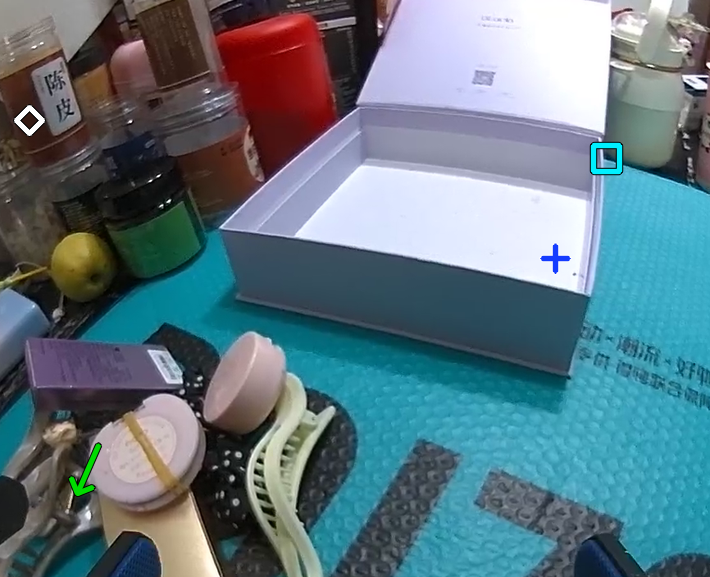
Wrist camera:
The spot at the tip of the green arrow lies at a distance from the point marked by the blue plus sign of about 33.4 cm.
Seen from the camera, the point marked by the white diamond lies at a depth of 32.5 cm.
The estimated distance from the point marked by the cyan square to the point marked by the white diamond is 53.4 cm.
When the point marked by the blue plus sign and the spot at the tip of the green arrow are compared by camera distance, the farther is the point marked by the blue plus sign.
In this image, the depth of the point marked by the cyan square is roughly 47.6 cm.
